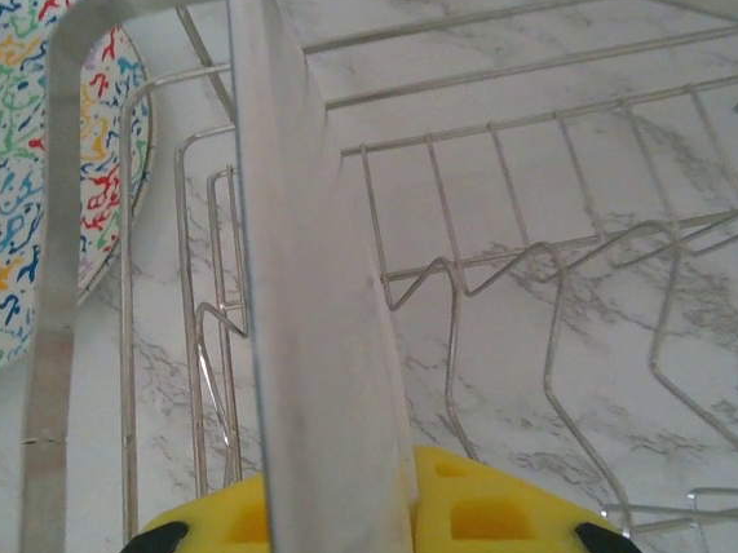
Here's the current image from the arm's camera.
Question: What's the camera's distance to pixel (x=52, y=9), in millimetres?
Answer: Estimated at 282 millimetres.

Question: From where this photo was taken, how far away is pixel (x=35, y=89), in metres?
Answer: I'd say 0.270 metres.

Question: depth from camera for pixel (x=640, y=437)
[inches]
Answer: 8.2 inches from the camera.

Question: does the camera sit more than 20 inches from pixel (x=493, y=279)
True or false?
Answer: False

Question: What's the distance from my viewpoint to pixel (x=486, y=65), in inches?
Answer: Looks like 10.4 inches.

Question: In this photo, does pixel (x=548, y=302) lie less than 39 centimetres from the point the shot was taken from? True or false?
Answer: True

